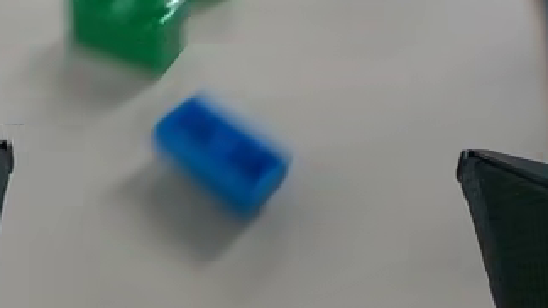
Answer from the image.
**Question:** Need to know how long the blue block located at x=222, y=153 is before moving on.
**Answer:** 3.5 cm

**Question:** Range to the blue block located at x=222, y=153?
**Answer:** 17.2 cm

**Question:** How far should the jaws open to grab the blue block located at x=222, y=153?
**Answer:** 2.0 cm

